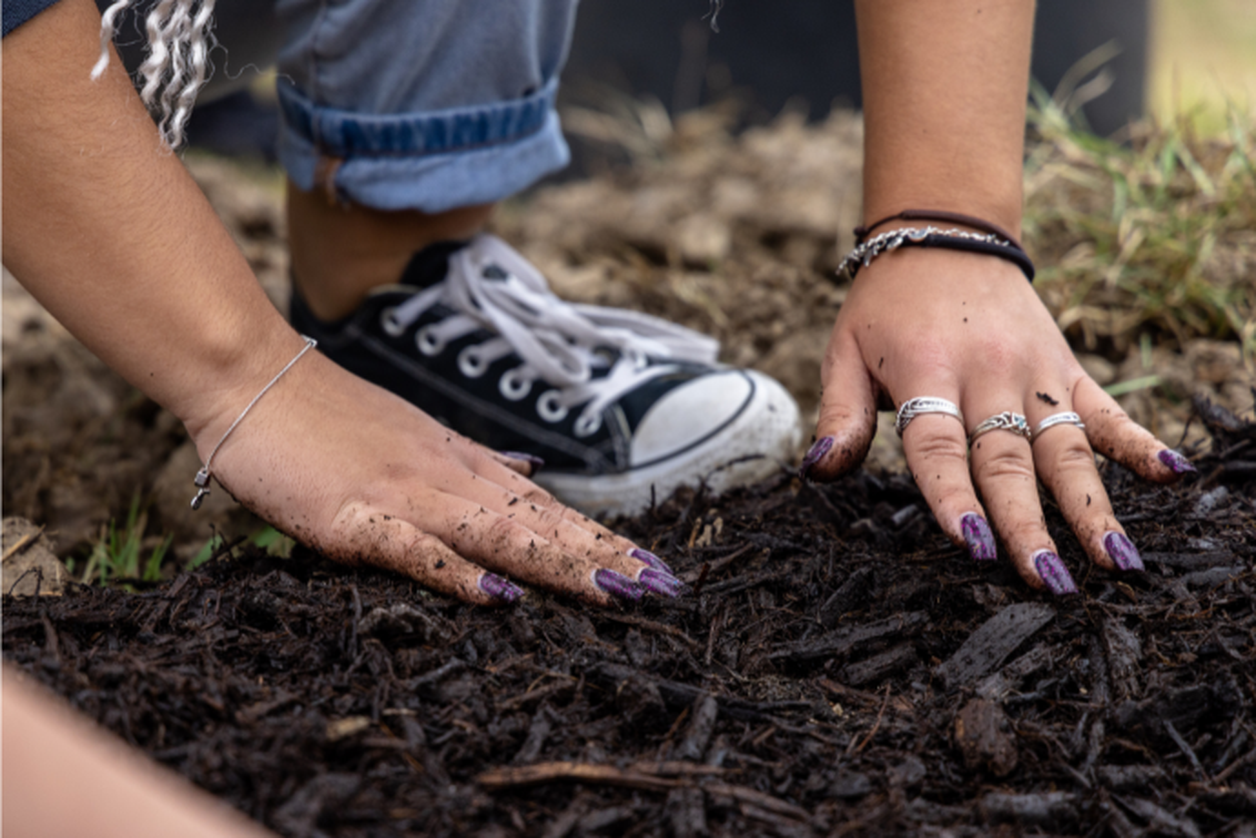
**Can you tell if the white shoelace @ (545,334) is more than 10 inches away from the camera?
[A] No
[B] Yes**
B

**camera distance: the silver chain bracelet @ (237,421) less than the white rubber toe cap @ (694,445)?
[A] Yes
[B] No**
A

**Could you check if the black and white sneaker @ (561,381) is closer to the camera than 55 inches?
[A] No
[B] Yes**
B

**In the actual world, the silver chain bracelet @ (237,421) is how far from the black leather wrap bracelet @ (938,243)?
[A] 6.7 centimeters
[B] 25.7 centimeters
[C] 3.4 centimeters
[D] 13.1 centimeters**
B

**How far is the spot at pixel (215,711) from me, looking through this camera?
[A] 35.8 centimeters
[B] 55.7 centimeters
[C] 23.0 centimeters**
A

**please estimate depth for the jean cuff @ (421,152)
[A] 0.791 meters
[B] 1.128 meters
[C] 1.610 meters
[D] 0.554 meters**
D

